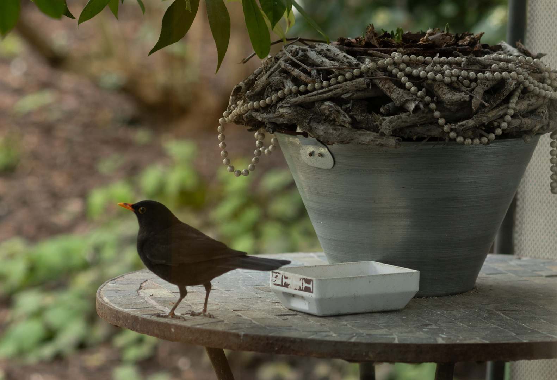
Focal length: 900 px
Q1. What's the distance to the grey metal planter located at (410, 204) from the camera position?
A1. ~48.5 in

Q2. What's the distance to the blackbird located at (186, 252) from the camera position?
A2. ~45.4 in

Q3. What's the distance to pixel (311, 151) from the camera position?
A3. ~49.7 in

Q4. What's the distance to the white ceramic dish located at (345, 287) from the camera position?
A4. ~46.0 in

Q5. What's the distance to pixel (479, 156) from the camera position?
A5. ~48.2 in

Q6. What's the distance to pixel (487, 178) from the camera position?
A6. ~48.9 in

